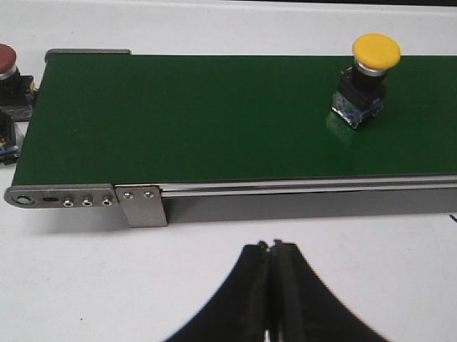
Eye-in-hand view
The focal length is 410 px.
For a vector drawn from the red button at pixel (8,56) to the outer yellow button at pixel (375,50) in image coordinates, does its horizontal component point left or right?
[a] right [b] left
[a] right
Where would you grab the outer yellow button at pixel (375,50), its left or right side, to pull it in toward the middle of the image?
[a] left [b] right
[a] left
